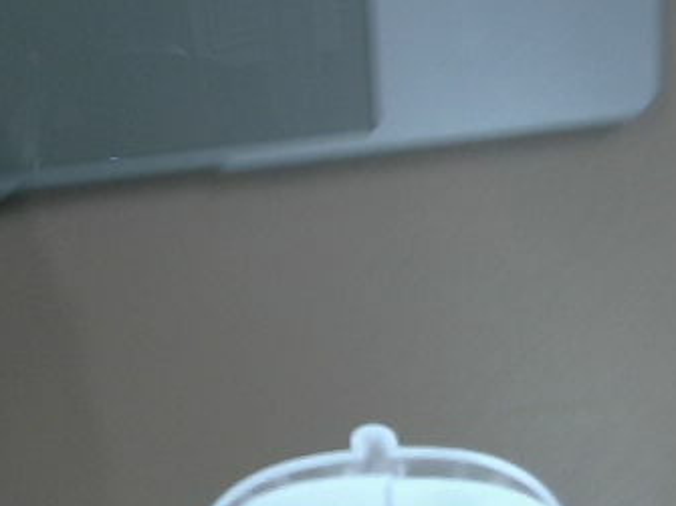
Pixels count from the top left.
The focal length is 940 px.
More than 600mm between the camera and the point at (608, 462)? Write 1 for yes and 0 for no.
0

Estimate the real-world distance between the point at (527, 315) and the point at (275, 335). Tell me briefly.
Around 77mm.

distance from camera to the point at (275, 335)? Answer in a sentence.
It's about 265mm away.

Which object lies further away from the lens, the point at (598, 317) or the point at (128, 85)? Answer in a sentence.
The point at (598, 317) sits farther back.

